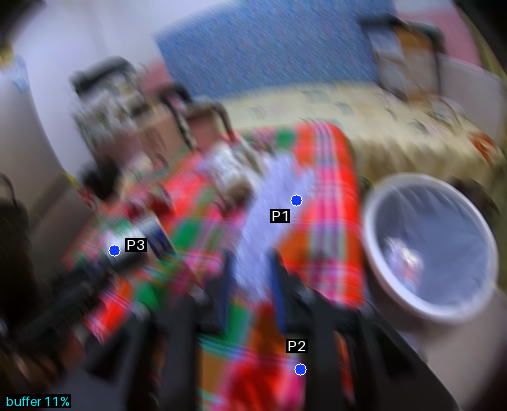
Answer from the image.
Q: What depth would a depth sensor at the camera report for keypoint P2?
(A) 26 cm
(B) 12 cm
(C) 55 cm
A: (B) 12 cm
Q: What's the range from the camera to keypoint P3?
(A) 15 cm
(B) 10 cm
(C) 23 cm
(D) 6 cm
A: (A) 15 cm
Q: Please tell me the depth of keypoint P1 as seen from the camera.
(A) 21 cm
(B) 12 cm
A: (B) 12 cm
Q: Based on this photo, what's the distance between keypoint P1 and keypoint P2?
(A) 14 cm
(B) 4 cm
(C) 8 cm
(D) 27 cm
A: (A) 14 cm
